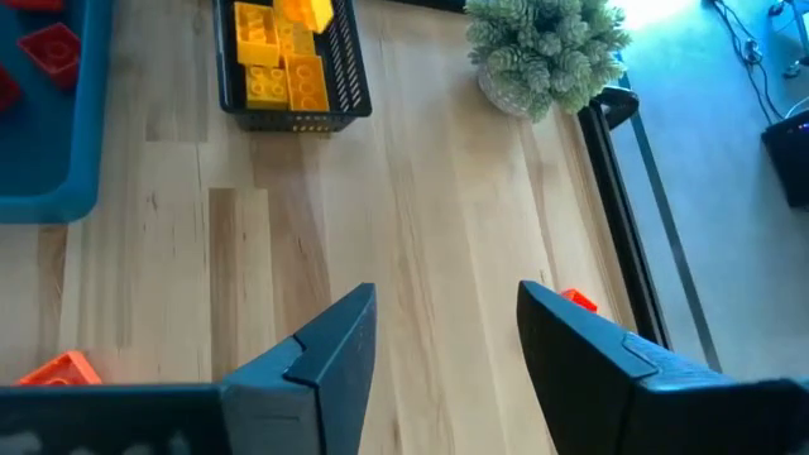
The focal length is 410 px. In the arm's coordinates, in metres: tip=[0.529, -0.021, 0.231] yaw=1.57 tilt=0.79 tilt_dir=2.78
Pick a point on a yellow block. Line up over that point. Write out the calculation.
Yellow block: at (257, 36)
Going straight down, the gripper lands at: (325, 354)
Error right in the image ≈ -0.082 m
Error up in the image ≈ 0.244 m
Image right, in the arm's axes = (cos(yaw), sin(yaw)) = (cos(1.57), sin(1.57)) = (0.001, 1.000)
Image up, in the arm's axes = (-sin(yaw), cos(yaw)) = (-1.000, 0.001)
Move = error right × image right + error up × image up = -0.082 × (0.001, 1.000) + 0.244 × (-1.000, 0.001) = (-0.244, -0.082) m
Target = tip + move = (0.529, -0.021) + (-0.244, -0.082) = (0.285, -0.103) m
Length of the move = √((-0.244)² + (-0.082)²) = 0.257 m
Already lined up (within 0.02 m)? 0.257 ≥ 0.02, so no
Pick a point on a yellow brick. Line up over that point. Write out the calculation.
Yellow brick: at (266, 84)
Going straight down, the gripper lands at: (325, 354)
Error right in the image ≈ -0.071 m
Error up in the image ≈ 0.211 m
Image right, in the arm's axes = (cos(yaw), sin(yaw)) = (cos(1.57), sin(1.57)) = (0.001, 1.000)
Image up, in the arm's axes = (-sin(yaw), cos(yaw)) = (-1.000, 0.001)
Move = error right × image right + error up × image up = -0.071 × (0.001, 1.000) + 0.211 × (-1.000, 0.001) = (-0.211, -0.071) m
Target = tip + move = (0.529, -0.021) + (-0.211, -0.071) = (0.318, -0.092) m
Length of the move = √((-0.211)² + (-0.071)²) = 0.223 m
Already lined up (within 0.02 m)? 0.223 ≥ 0.02, so no
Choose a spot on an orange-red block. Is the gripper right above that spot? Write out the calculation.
Orange-red block: at (68, 370)
Going straight down, the gripper lands at: (325, 354)
Error right in the image ≈ -0.155 m
Error up in the image ≈ -0.015 m
Image right, in the arm's axes = (cos(yaw), sin(yaw)) = (cos(1.57), sin(1.57)) = (0.001, 1.000)
Image up, in the arm's axes = (-sin(yaw), cos(yaw)) = (-1.000, 0.001)
Move = error right × image right + error up × image up = -0.155 × (0.001, 1.000) + (-0.015) × (-1.000, 0.001) = (0.015, -0.155) m
Target = tip + move = (0.529, -0.021) + (0.015, -0.155) = (0.544, -0.176) m
Length of the move = √(0.015² + (-0.155)²) = 0.156 m
Lined up (within 0.02 m)? 0.156 ≥ 0.02, so no
